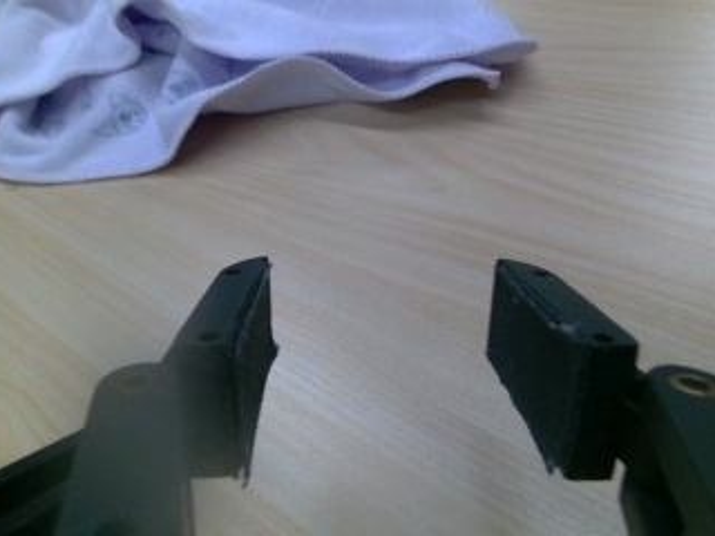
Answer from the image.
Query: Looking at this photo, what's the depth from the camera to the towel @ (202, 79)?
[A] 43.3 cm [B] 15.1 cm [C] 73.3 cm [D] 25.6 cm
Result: [D]
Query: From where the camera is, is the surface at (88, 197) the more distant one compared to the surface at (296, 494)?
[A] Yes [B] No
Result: [A]
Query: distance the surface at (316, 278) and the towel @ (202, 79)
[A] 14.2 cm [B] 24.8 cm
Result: [A]
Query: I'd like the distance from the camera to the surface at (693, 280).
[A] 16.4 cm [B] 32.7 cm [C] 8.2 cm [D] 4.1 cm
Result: [A]
